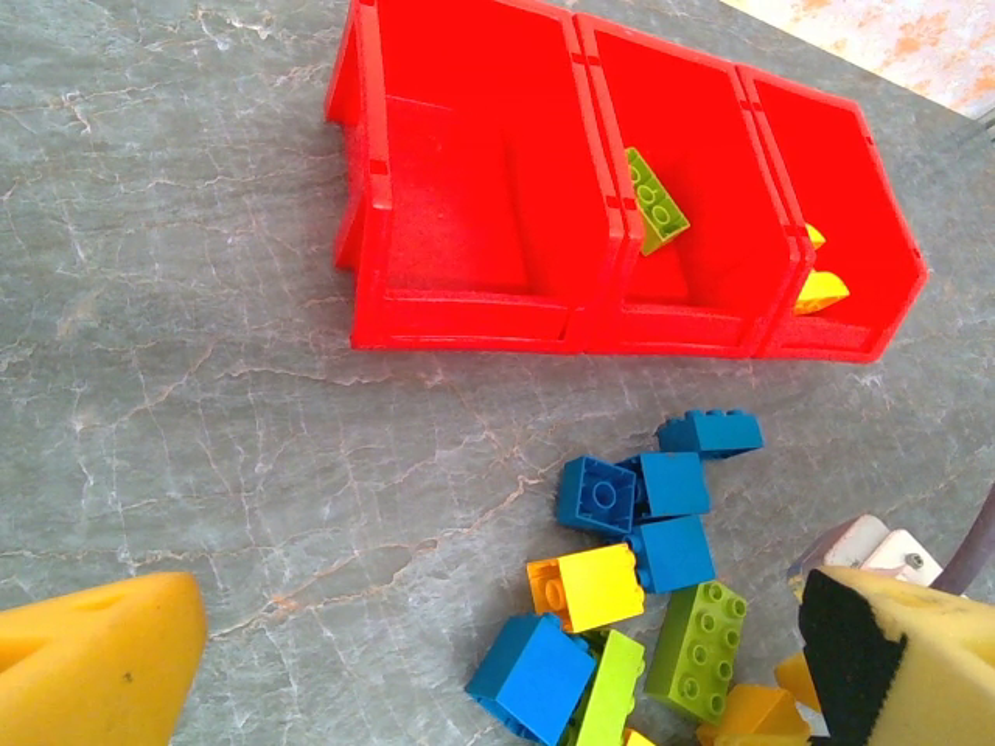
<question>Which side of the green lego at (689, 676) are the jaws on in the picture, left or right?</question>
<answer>Left.</answer>
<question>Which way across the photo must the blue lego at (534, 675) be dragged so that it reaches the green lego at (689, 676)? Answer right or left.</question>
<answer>Right.</answer>
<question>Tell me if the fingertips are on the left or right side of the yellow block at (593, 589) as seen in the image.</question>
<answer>Left.</answer>
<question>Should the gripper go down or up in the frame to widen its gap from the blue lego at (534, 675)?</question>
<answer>Up.</answer>
